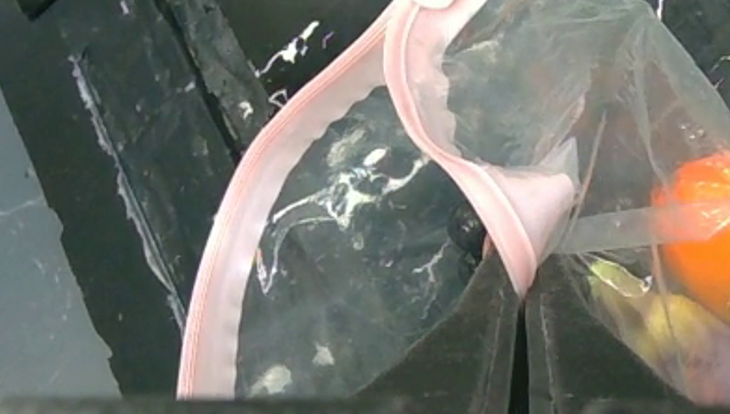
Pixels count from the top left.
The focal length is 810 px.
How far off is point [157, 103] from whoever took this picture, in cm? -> 48
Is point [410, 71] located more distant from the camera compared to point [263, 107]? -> nope
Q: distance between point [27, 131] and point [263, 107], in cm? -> 17
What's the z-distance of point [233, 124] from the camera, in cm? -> 45
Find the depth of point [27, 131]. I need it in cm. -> 53
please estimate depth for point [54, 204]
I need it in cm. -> 51
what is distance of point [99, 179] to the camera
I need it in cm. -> 49
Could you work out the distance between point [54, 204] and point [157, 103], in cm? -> 9
